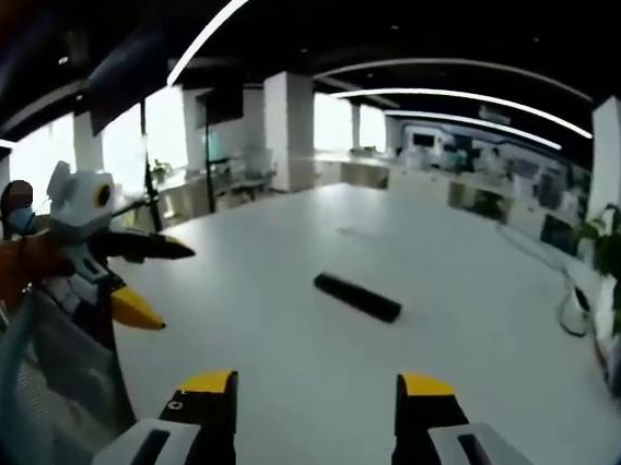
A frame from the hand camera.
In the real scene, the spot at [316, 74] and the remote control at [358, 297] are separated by 4.3 meters, point to point.
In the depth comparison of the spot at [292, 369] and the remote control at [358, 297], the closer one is the spot at [292, 369].
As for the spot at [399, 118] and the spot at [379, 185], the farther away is the spot at [399, 118].
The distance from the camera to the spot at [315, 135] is 3.9 meters.
